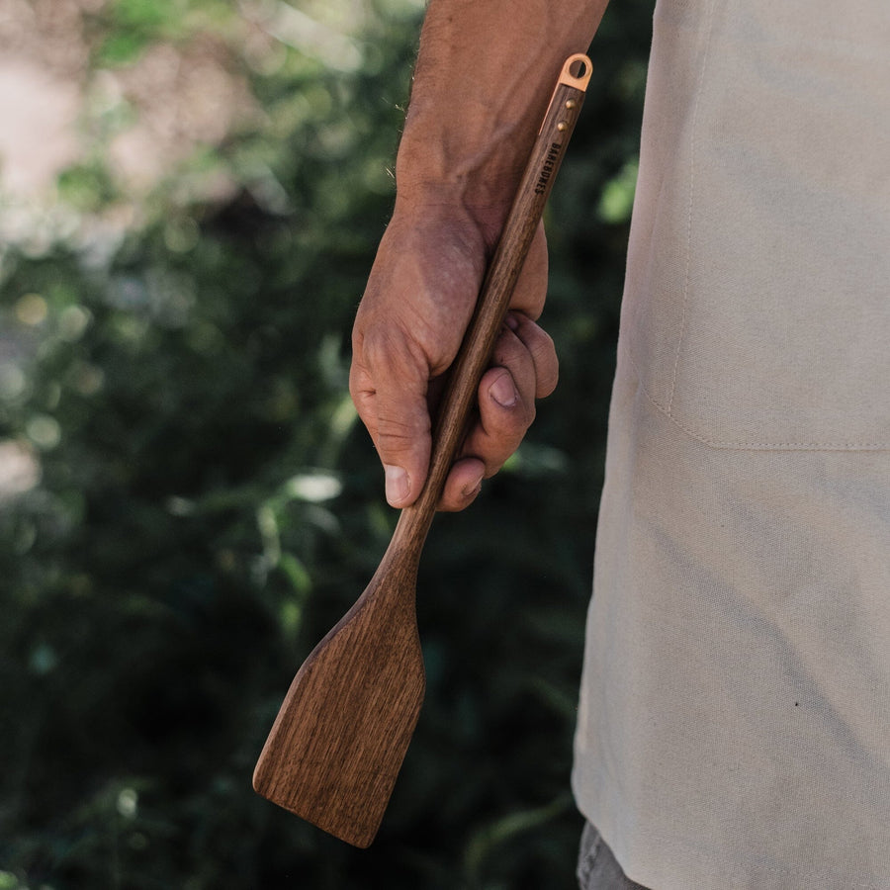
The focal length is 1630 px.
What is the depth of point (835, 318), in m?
0.612
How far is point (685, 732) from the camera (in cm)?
65.8
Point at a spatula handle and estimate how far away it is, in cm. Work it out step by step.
Pixel: (498, 292)
Opposite edges: (411, 541), (581, 54)
Span in pixels = sqrt((581 - 411)**2 + (541 - 54)**2) = 516 px
Physical span ~ 20.7 cm
Distance = focal length * physical span / span in pixels = 1630 * 20.7 / 516 = 65.4 cm
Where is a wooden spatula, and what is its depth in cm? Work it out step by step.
Pixel: (378, 631)
Opposite edges: (312, 821), (579, 55)
Span in pixels = sqrt((579 - 312)**2 + (821 - 55)**2) = 811 px
Physical span ~ 32.5 cm
Distance = focal length * physical span / span in pixels = 1630 * 32.5 / 811 = 65.3 cm
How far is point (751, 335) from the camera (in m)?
0.625
